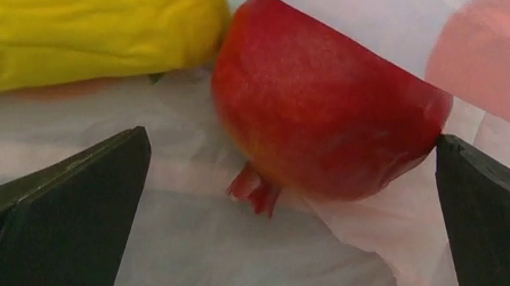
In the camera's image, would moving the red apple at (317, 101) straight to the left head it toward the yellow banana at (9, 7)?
Yes
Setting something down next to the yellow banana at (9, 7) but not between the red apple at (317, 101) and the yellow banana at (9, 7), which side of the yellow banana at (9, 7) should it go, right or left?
Left
